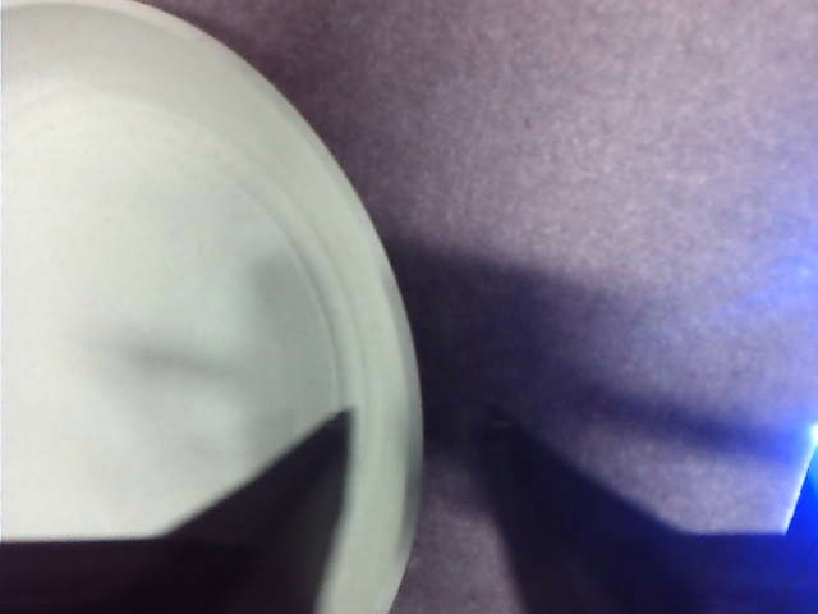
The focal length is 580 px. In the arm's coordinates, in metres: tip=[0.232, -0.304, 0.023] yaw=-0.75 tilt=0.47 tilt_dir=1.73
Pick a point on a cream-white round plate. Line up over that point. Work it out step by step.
Cream-white round plate: pixel (202, 301)
Going straight down, the gripper lands at: (418, 425)
Error right in the image ≈ -0.057 m
Error up in the image ≈ 0.027 m
Image right, in the arm's axes = (cos(yaw), sin(yaw)) = (cos(-0.75), sin(-0.75)) = (0.732, -0.682)
Image up, in the arm's axes = (-sin(yaw), cos(yaw)) = (0.682, 0.732)
Move = error right * image right + error up * image up = -0.057 * (0.732, -0.682) + 0.027 * (0.682, 0.732) = (-0.023, 0.059) m
Target = tip + move = (0.232, -0.304) + (-0.023, 0.059) = (0.209, -0.245) m
Length of the move = sqrt((-0.023)^2 + 0.059^2) = 0.063 m
Lined up before moving (within 0.02 m)? 0.063 >= 0.02, so no
